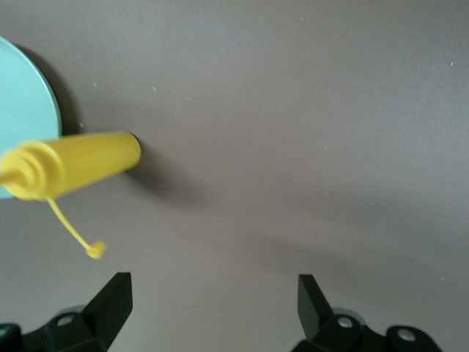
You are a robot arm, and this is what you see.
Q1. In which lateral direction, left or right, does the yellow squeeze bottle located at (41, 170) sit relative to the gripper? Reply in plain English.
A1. The lateral correction needed for the yellow squeeze bottle located at (41, 170) is to the left.

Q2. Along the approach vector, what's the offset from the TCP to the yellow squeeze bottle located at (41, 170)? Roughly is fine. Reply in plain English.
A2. The gripper's remaining advance to be level with the yellow squeeze bottle located at (41, 170) is 5 cm.

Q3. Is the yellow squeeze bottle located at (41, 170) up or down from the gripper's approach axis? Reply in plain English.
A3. In gripper coordinates, pointing straight at the yellow squeeze bottle located at (41, 170) requires the gripper to move up.

